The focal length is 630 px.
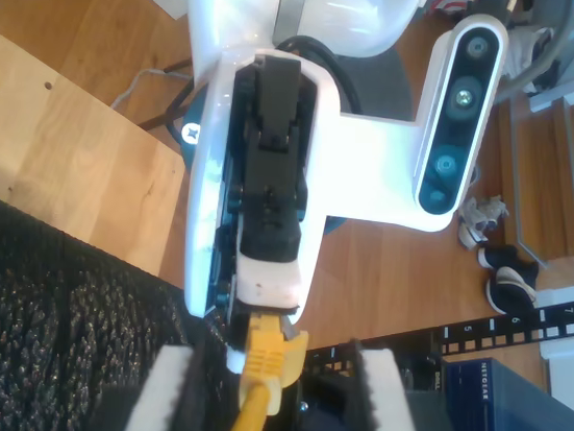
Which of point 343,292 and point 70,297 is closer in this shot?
point 70,297

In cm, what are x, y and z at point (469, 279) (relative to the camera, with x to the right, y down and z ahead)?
(87.3, 30.5, 305.7)

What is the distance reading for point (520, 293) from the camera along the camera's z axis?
3.02 metres

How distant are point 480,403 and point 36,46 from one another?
147.5 cm

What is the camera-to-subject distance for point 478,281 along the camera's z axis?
3.13 m

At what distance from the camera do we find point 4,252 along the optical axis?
0.47 m

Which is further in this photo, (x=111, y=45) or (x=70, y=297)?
(x=111, y=45)

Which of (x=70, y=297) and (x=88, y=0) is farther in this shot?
(x=88, y=0)

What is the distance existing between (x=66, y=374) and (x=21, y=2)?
1421 mm

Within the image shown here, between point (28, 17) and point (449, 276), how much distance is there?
206.0 centimetres

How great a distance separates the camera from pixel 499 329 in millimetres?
551

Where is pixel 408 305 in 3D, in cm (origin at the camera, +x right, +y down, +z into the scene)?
(49.7, 36.5, 259.1)

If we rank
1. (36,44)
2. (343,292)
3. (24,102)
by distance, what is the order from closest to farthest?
(24,102), (36,44), (343,292)

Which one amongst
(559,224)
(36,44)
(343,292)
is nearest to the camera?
(36,44)

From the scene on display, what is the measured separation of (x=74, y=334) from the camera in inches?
19.11

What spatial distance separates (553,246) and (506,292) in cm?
30.3

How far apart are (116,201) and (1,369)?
0.29 m

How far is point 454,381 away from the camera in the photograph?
565 mm

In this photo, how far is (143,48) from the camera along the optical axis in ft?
6.26

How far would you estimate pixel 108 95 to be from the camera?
5.789ft

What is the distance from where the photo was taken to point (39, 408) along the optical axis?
0.46 m

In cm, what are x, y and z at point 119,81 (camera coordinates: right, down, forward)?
(-47.5, -37.7, 180.4)

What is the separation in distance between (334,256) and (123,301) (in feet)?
5.92
